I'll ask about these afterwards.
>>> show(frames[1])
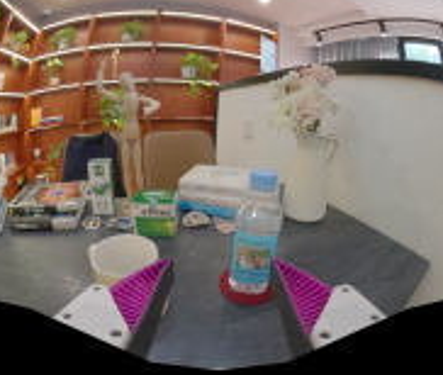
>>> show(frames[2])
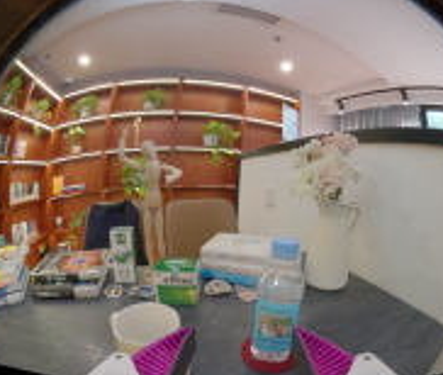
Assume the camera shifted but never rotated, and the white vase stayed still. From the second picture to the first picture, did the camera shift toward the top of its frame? No.
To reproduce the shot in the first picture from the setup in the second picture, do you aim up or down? Down.
